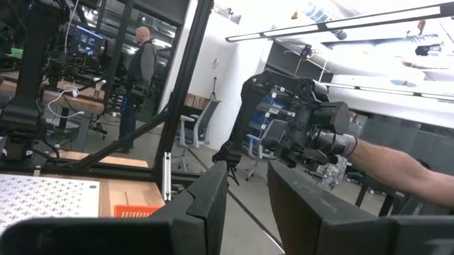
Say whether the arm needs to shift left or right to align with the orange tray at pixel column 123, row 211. Left.
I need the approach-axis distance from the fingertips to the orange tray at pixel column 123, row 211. Around 0.281 metres.
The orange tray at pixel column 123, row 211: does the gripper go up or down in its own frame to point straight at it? Down.
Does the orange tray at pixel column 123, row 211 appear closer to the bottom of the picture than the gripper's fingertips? Yes.
